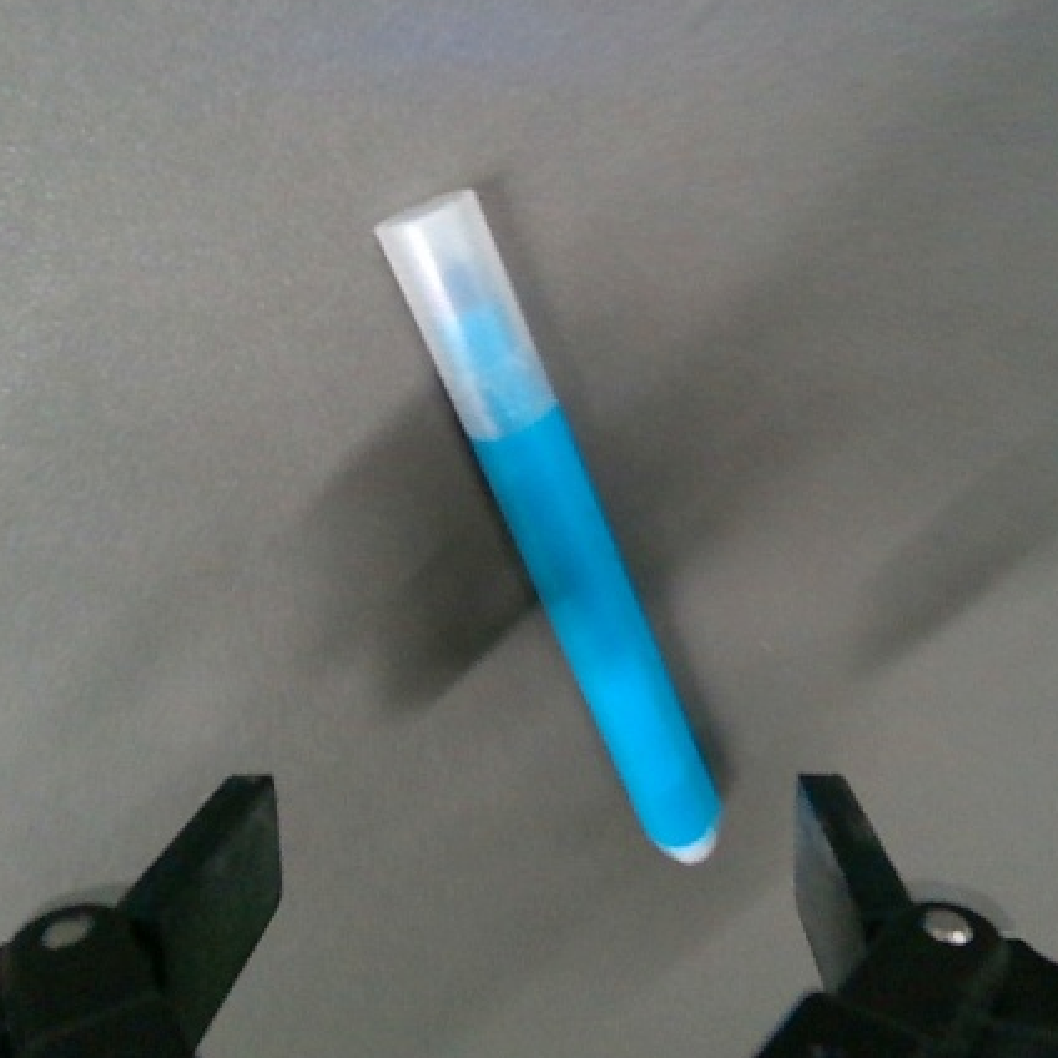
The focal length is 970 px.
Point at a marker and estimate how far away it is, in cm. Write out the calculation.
Location: (567, 550)
Edge pixels: (516, 551), (604, 515)
Span in pixels = √((604 − 516)² + (551 − 515)²) = 95 px
True span ≈ 1.6 cm
Depth = focal length × true span ÷ span in pixels = 970 × 1.6 ÷ 95 = 16.3 cm
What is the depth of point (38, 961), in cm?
10.4
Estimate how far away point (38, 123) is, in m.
0.13
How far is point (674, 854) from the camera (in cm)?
18.9
